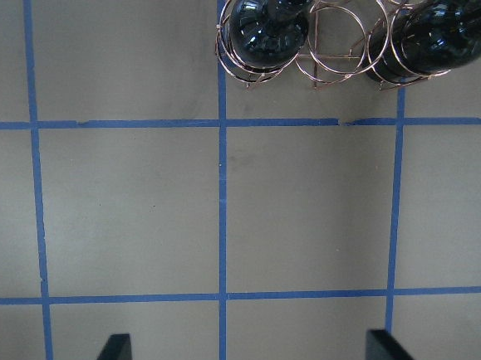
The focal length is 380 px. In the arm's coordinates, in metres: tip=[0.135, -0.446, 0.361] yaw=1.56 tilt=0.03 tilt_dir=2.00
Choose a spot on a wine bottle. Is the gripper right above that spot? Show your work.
Wine bottle: pixel (267, 28)
Going straight down, the gripper lands at: (219, 220)
Gap right in the picture ≈ 0.036 m
Gap up in the picture ≈ 0.185 m
Picture right, in the arm's axes = (cos(yaw), sin(yaw)) = (cos(1.56), sin(1.56)) = (0.011, 1.000)
Picture up, in the arm's axes = (-sin(yaw), cos(yaw)) = (-1.000, 0.011)
Move = gap right × picture right + gap up × picture up = 0.036 × (0.011, 1.000) + 0.185 × (-1.000, 0.011) = (-0.185, 0.038) m
Target = tip + move = (0.135, -0.446) + (-0.185, 0.038) = (-0.050, -0.408) m
Length of the move = √((-0.185)² + 0.038²) = 0.189 m
Lined up (within 0.02 m)? 0.189 ≥ 0.02, so no
